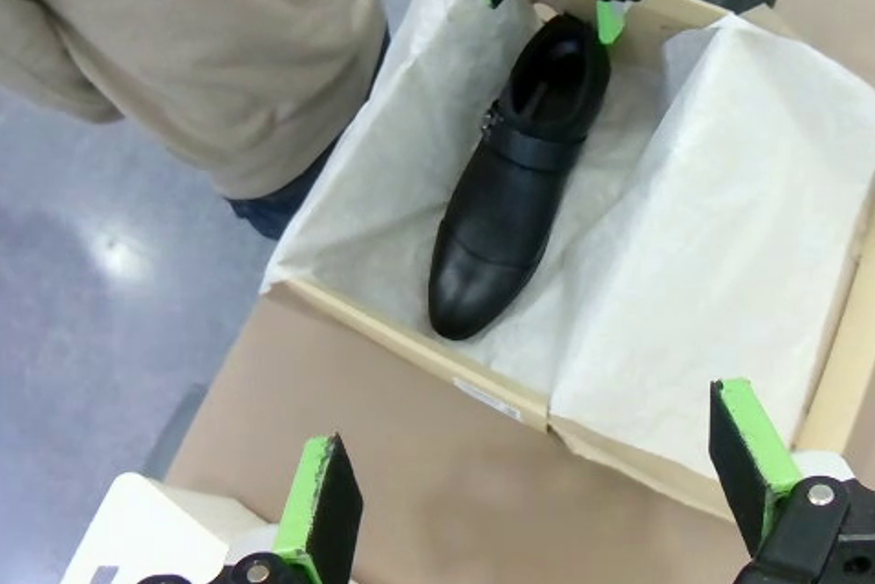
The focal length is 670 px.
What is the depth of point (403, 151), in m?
0.499
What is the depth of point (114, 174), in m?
1.810
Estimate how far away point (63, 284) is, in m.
1.699
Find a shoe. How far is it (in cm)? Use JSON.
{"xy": [522, 173], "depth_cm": 48.7}
